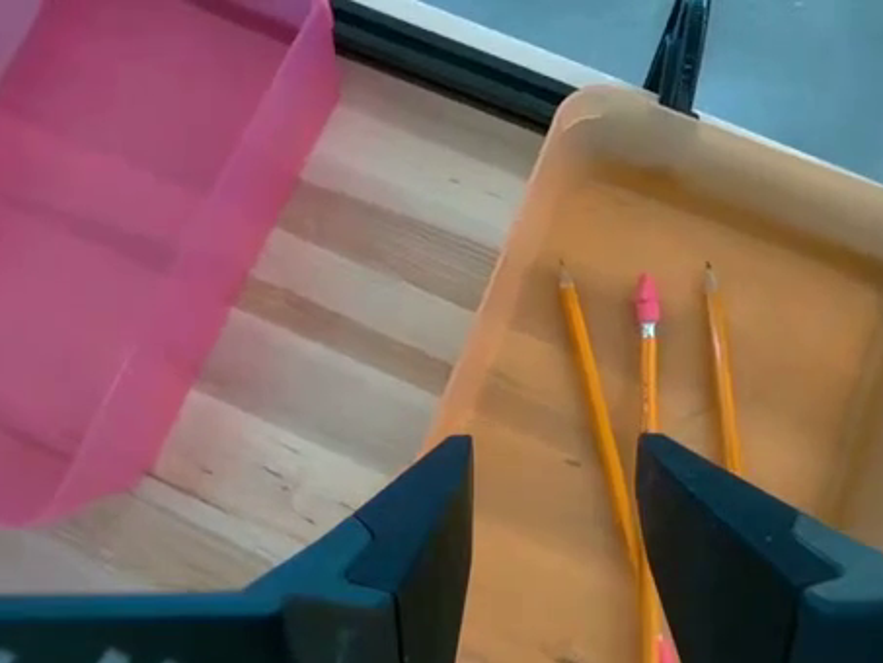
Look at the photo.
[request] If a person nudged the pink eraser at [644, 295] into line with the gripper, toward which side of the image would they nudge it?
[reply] Left
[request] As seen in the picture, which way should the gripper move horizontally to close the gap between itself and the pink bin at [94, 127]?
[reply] Left
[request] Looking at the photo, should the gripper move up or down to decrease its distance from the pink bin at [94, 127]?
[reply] Up
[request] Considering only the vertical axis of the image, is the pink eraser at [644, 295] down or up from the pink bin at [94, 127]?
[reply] Down
